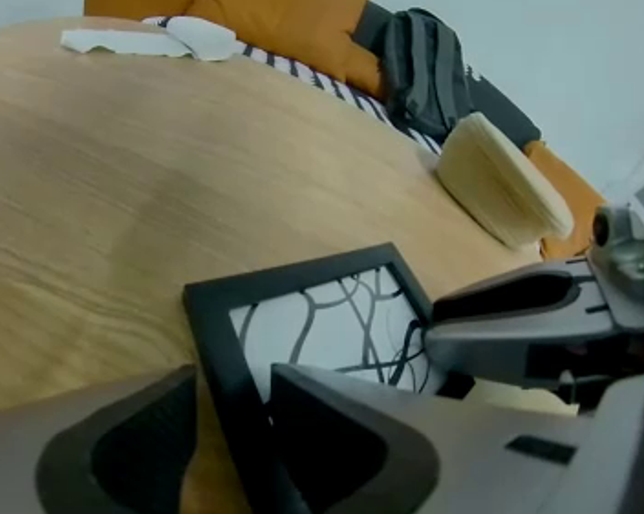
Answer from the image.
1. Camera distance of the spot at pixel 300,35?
654 millimeters
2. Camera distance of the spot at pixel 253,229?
157 millimeters
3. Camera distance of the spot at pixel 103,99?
150 millimeters
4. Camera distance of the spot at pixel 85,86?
147 millimeters
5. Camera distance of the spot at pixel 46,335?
68 millimeters
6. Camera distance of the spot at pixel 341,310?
144 millimeters
